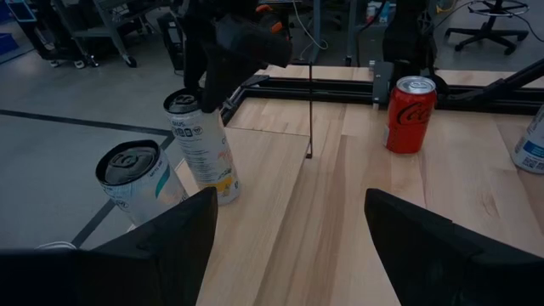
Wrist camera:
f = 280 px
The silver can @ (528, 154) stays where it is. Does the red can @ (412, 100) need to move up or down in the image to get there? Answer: down
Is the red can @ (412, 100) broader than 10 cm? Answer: no
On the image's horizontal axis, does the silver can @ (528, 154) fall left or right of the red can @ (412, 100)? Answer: right
